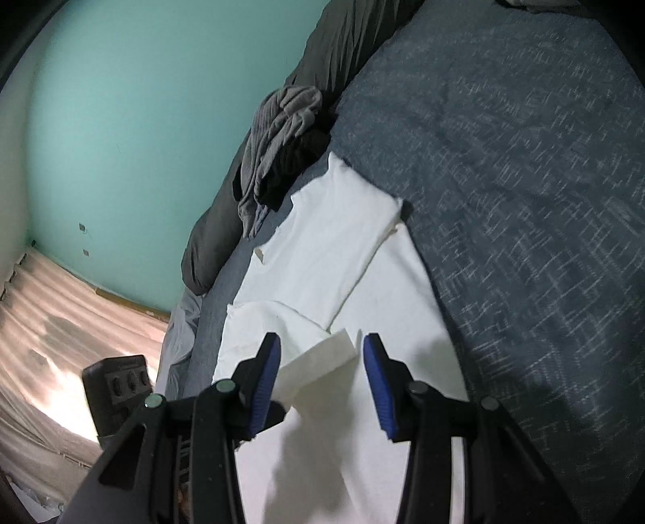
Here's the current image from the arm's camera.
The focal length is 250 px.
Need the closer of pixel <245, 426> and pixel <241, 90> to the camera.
pixel <245, 426>
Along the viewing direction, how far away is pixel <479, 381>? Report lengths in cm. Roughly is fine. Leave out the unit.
11
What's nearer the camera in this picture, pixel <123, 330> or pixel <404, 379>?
pixel <404, 379>
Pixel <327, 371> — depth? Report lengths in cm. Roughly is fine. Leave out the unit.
20
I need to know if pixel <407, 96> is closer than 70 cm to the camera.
Yep.
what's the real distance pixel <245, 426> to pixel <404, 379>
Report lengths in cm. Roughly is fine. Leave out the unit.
6
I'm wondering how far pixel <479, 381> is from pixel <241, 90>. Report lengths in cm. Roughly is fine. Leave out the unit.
124
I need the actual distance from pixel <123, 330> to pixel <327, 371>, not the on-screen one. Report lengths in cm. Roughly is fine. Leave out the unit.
219
